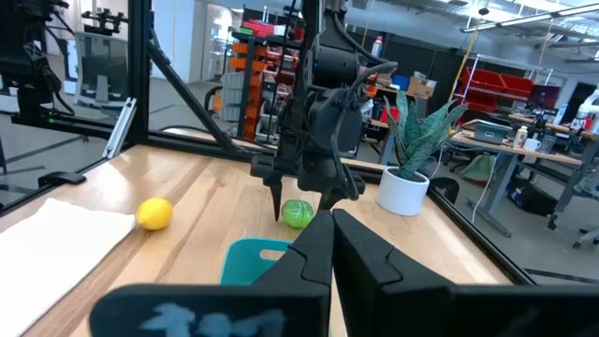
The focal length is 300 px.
Operator: Always grabbing the rightmost remaining item in view, which of the lemon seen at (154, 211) or the green ball gets picked second?
A. the lemon
B. the green ball
Robot: A
Operator: Sweeping the gripper from the image's right edge toward its left edge, which object does it meet first, the green ball or the lemon?
A. the lemon
B. the green ball
Robot: B
